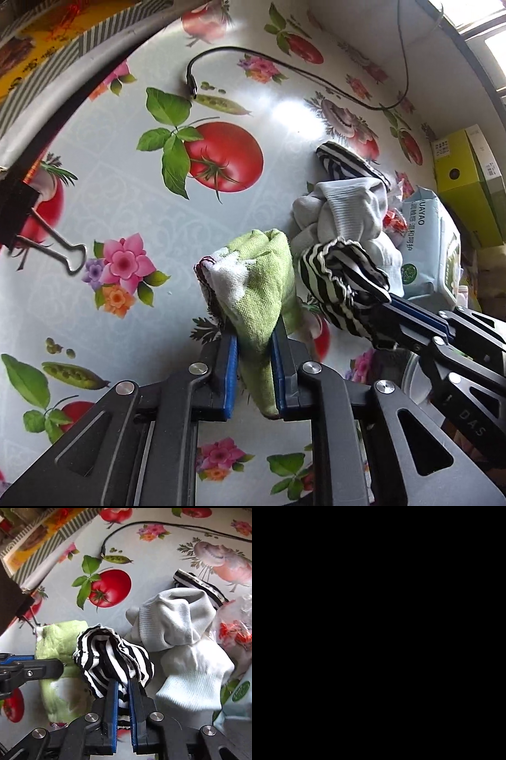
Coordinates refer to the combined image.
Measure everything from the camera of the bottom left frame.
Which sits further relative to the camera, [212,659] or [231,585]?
[231,585]

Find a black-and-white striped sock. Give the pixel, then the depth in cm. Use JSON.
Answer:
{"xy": [112, 661], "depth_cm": 12.5}

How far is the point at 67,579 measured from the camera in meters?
0.276

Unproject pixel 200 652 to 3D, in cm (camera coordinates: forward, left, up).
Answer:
(14.5, -6.9, -1.6)

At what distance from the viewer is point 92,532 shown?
28.0 centimetres

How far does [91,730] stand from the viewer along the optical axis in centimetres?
7.1

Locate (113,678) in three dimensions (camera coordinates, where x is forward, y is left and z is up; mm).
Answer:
(119, 9, -32)

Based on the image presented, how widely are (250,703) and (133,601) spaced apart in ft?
0.595

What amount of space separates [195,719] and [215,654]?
0.236ft

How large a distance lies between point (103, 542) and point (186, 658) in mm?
243

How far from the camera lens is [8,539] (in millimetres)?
505

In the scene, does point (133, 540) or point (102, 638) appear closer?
point (102, 638)

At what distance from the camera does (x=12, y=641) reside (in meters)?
0.272

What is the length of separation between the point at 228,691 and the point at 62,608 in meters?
0.259

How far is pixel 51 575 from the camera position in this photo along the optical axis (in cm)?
29.1

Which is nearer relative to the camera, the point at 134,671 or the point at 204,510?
the point at 134,671

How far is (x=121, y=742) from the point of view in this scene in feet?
0.543

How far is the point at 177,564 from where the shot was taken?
0.734 ft
